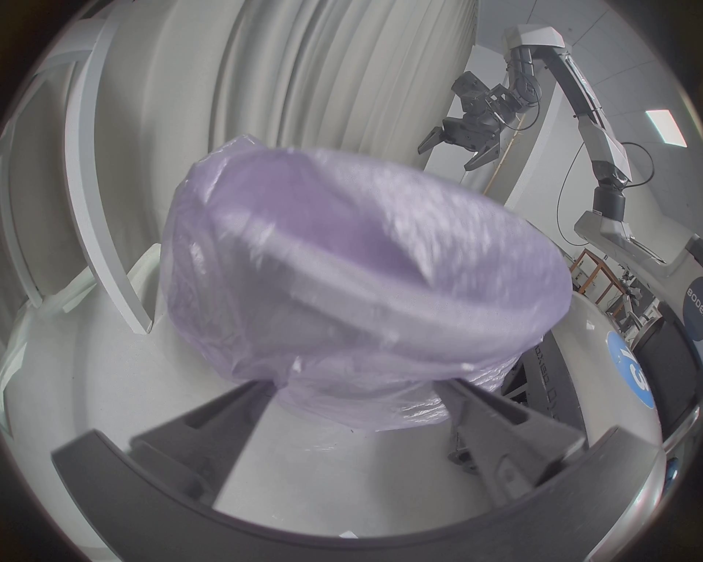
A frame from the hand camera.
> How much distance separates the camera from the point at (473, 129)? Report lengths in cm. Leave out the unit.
21.8
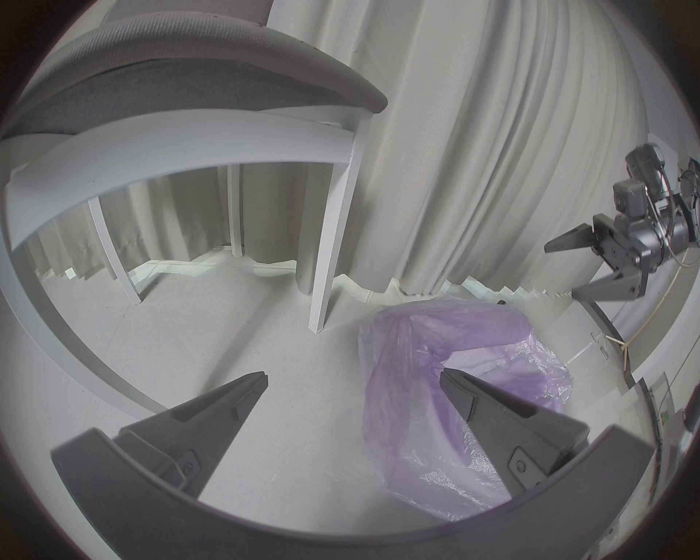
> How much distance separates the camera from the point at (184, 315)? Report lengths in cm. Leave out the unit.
36.7
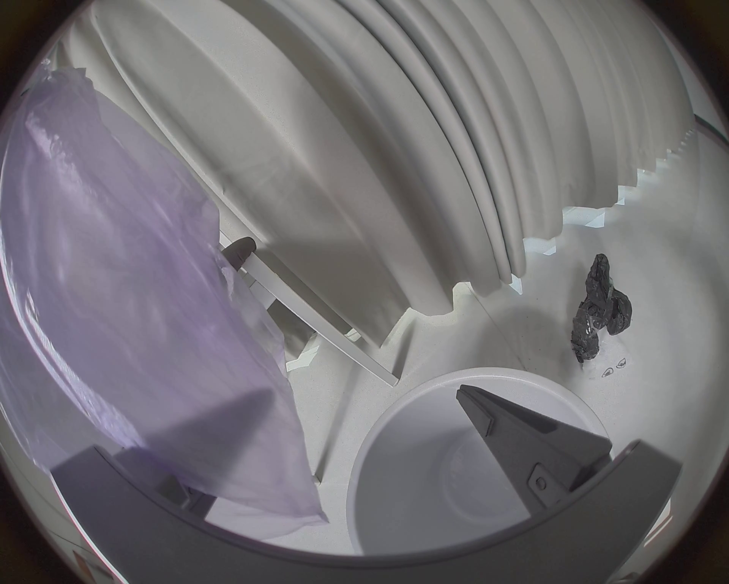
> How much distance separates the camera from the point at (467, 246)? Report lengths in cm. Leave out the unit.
36.6
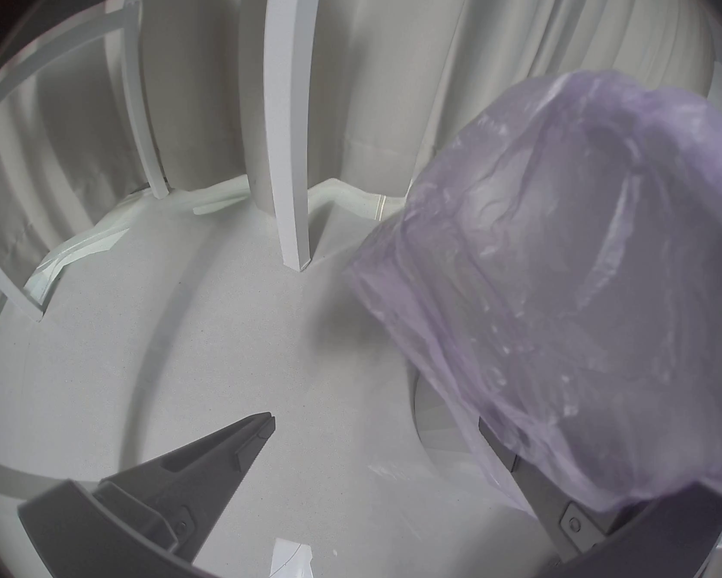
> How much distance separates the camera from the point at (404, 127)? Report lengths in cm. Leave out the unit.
29.9
